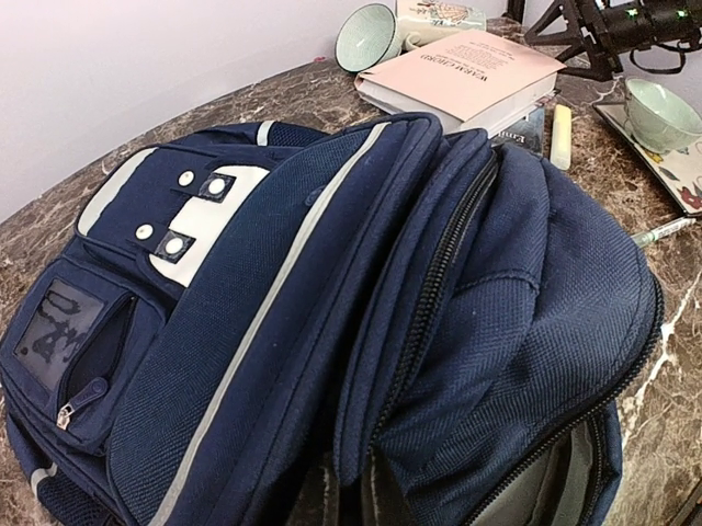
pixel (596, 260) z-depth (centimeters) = 8.3
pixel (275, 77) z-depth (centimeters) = 52.8
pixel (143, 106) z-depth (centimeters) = 48.3
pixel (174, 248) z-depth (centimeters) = 25.1
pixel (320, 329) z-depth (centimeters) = 9.9
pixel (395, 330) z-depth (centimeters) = 8.7
